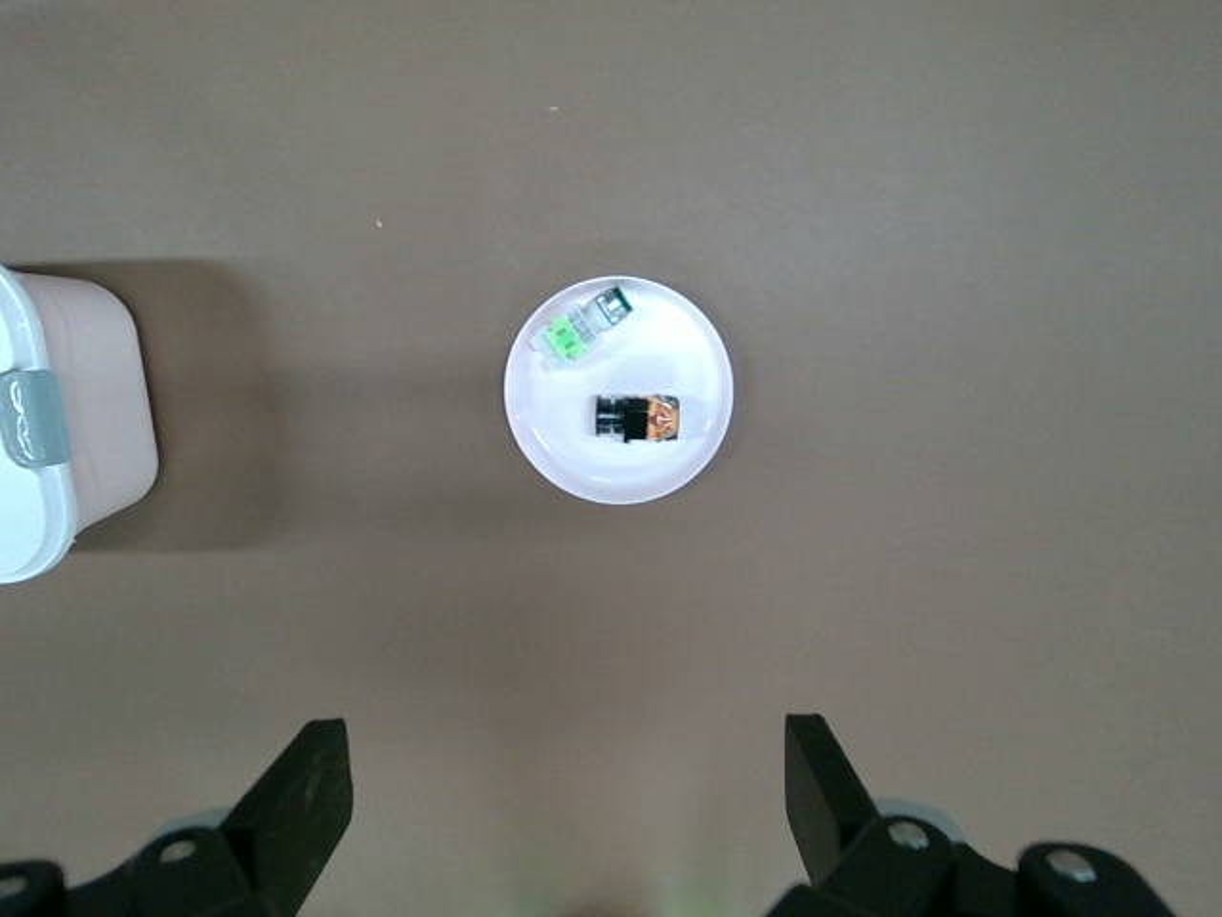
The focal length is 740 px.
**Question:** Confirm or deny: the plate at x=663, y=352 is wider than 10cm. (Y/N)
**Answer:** Y

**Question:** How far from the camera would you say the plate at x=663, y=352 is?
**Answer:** about 60cm

